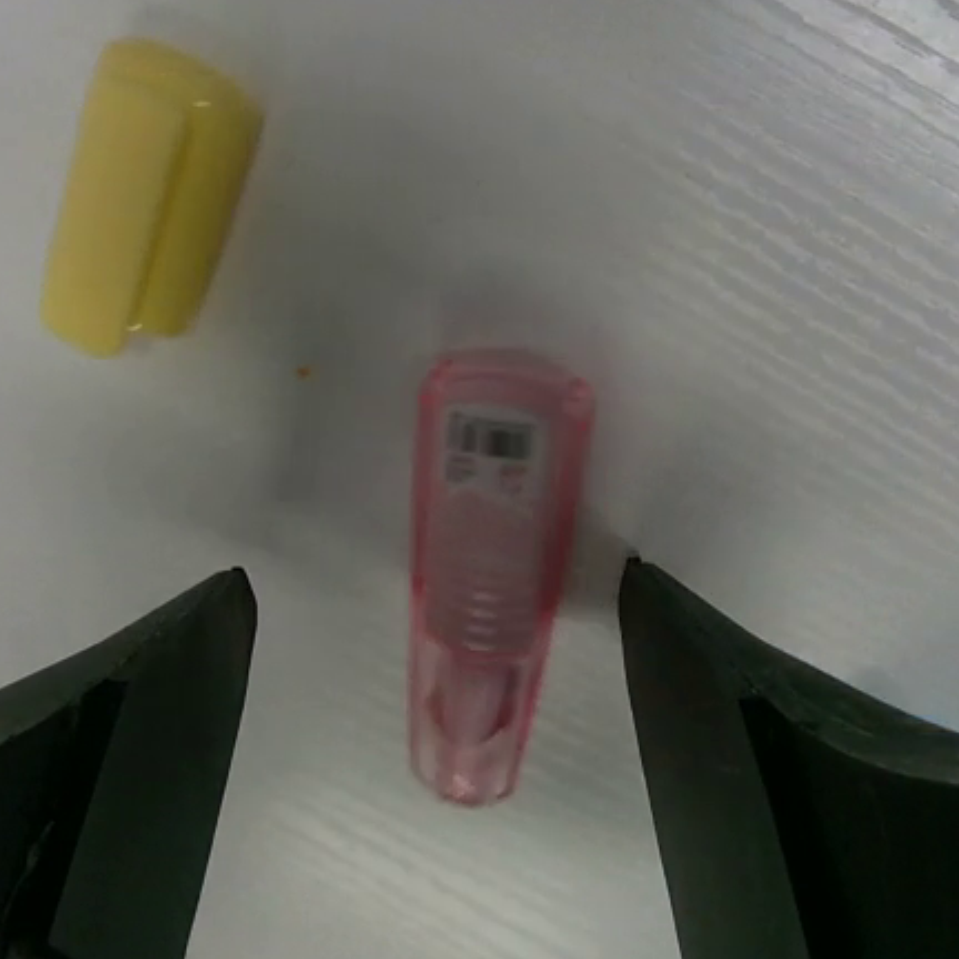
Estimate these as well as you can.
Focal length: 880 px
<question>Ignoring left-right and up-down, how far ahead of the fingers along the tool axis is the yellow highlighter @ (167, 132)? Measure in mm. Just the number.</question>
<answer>37</answer>
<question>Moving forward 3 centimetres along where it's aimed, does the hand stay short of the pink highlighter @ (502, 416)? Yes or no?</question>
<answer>No.</answer>
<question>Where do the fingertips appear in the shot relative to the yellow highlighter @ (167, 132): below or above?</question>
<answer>Below.</answer>
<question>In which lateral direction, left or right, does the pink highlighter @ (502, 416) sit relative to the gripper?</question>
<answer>right</answer>
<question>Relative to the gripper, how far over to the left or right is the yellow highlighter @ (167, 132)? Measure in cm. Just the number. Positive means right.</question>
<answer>-3.7</answer>
